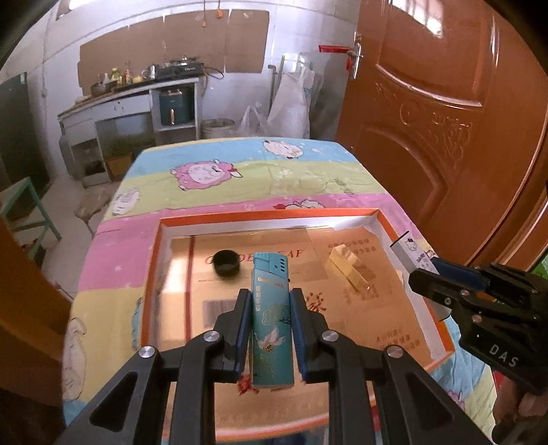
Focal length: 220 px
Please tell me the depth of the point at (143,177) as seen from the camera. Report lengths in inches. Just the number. 14.0
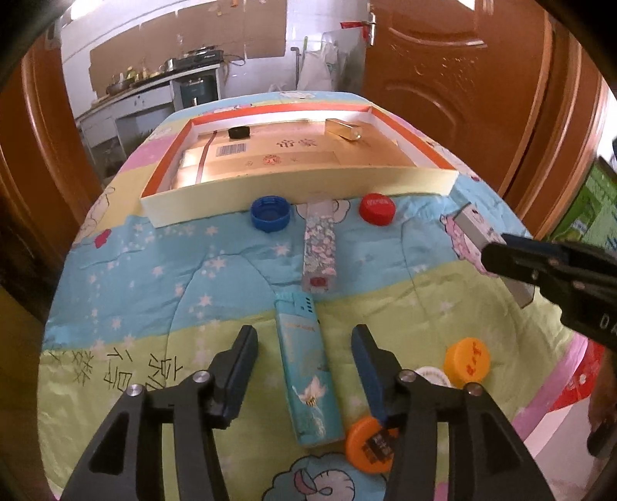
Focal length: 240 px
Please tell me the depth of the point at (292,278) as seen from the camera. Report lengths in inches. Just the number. 5.9
